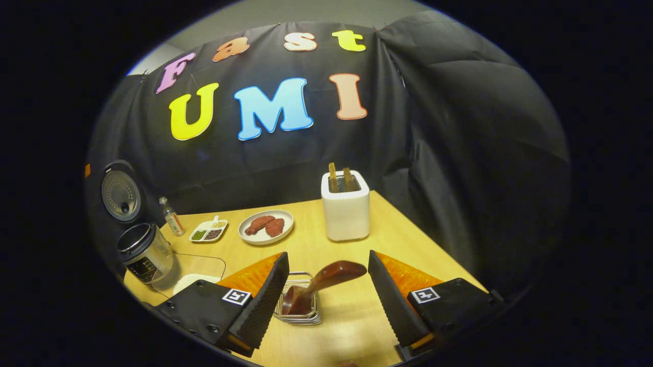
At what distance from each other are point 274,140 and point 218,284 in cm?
72.3

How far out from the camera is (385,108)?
73.5 centimetres

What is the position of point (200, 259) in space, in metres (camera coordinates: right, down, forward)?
(-0.411, 0.270, 0.351)

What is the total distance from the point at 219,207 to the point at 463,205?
1178mm

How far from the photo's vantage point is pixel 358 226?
39.5 cm

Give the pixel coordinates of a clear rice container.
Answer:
[196,276]

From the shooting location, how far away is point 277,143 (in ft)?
2.300

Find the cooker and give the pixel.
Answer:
(142, 251)

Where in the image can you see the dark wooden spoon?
(326, 278)

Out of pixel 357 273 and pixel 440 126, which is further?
pixel 440 126

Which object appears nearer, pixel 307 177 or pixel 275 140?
pixel 275 140

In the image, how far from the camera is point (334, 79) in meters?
0.660

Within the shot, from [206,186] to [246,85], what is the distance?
61.4 centimetres

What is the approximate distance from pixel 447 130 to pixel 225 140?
3.363 ft

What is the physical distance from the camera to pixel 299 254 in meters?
0.387

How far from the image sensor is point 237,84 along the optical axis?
56.3cm

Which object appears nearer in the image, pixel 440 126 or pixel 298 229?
pixel 298 229

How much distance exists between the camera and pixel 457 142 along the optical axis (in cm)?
50.9

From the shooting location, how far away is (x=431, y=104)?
1.860 feet

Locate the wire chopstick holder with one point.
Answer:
[299,311]

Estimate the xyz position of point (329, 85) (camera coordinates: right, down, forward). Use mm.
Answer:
(9, -567, 668)

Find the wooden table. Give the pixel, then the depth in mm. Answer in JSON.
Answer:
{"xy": [423, 254], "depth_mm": 311}

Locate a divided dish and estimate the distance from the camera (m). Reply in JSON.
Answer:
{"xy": [208, 232], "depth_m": 0.492}
